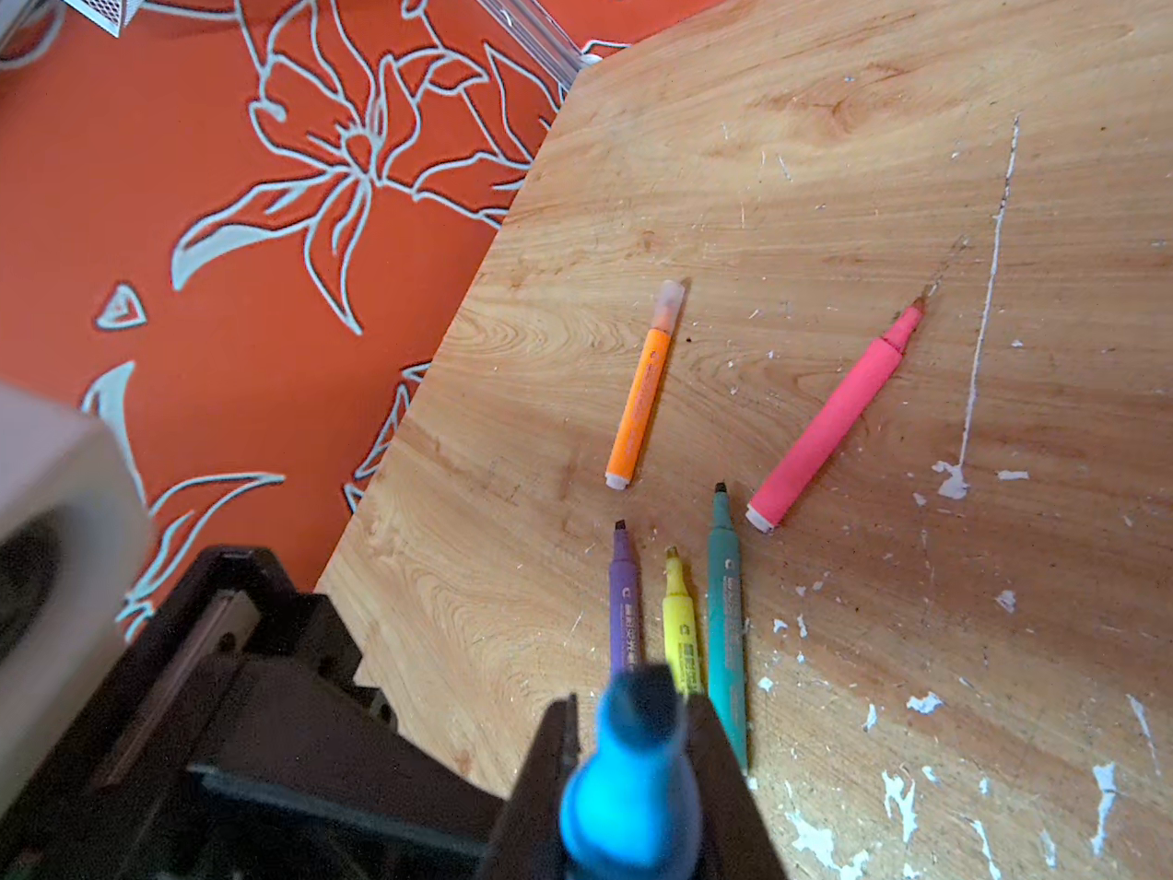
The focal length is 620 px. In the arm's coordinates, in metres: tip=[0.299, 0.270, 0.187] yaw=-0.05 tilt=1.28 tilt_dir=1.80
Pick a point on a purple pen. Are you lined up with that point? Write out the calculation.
Purple pen: pixel (622, 574)
Spot straight below the gripper: (622, 728)
Gap right in the picture ≈ -0.147 m
Gap up in the picture ≈ 0.116 m
Picture right, in the arm's axes = (cos(yaw), sin(yaw)) = (cos(-0.05), sin(-0.05)) = (0.999, -0.050)
Picture up, in the arm's axes = (-sin(yaw), cos(yaw)) = (0.050, 0.999)
Move = gap right · picture right + gap up · picture up = -0.147 · (0.999, -0.050) + 0.116 · (0.050, 0.999) = (-0.141, 0.123) m
New position = tip + move = (0.299, 0.270) + (-0.141, 0.123) = (0.158, 0.393) m
Length of the move = √((-0.141)² + 0.123²) = 0.187 m
Lined up (within 0.02 m)? 0.187 ≥ 0.02, so no
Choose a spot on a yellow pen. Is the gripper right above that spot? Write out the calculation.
Yellow pen: pixel (677, 605)
Spot straight below the gripper: (622, 728)
Gap right in the picture ≈ -0.111 m (measured parallel to the ground, though from here the point appears right of the landing spot)
Gap up in the picture ≈ 0.090 m
Picture right, in the arm's axes = (cos(yaw), sin(yaw)) = (cos(-0.05), sin(-0.05)) = (0.999, -0.050)
Picture up, in the arm's axes = (-sin(yaw), cos(yaw)) = (0.050, 0.999)
Move = gap right · picture right + gap up · picture up = -0.111 · (0.999, -0.050) + 0.090 · (0.050, 0.999) = (-0.106, 0.095) m
New position = tip + move = (0.299, 0.270) + (-0.106, 0.095) = (0.193, 0.365) m
Length of the move = √((-0.106)² + 0.095²) = 0.142 m
Lined up (within 0.02 m)? 0.142 ≥ 0.02, so no
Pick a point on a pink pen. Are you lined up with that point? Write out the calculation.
Pink pen: pixel (867, 379)
Spot straight below the gripper: (622, 728)
Gap right in the picture ≈ 0.006 m
Gap up in the picture ≈ 0.156 m
Picture right, in the arm's axes = (cos(yaw), sin(yaw)) = (cos(-0.05), sin(-0.05)) = (0.999, -0.050)
Picture up, in the arm's axes = (-sin(yaw), cos(yaw)) = (0.050, 0.999)
Move = gap right · picture right + gap up · picture up = 0.006 · (0.999, -0.050) + 0.156 · (0.050, 0.999) = (0.014, 0.156) m
New position = tip + move = (0.299, 0.270) + (0.014, 0.156) = (0.313, 0.426) m
Length of the move = √(0.014² + 0.156²) = 0.157 m
Lined up (within 0.02 m)? 0.157 ≥ 0.02, so no
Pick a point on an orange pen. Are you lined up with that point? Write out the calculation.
Orange pen: pixel (671, 294)
Spot straight below the gripper: (622, 728)
Gap right in the picture ≈ -0.099 m (measured parallel to the ground, though from here the point appears right of the landing spot)
Gap up in the picture ≈ 0.284 m
Picture right, in the arm's axes = (cos(yaw), sin(yaw)) = (cos(-0.05), sin(-0.05)) = (0.999, -0.050)
Picture up, in the arm's axes = (-sin(yaw), cos(yaw)) = (0.050, 0.999)
Move = gap right · picture right + gap up · picture up = -0.099 · (0.999, -0.050) + 0.284 · (0.050, 0.999) = (-0.085, 0.289) m
New position = tip + move = (0.299, 0.270) + (-0.085, 0.289) = (0.214, 0.559) m
Length of the move = √((-0.085)² + 0.289²) = 0.301 m
Lined up (within 0.02 m)? 0.301 ≥ 0.02, so no
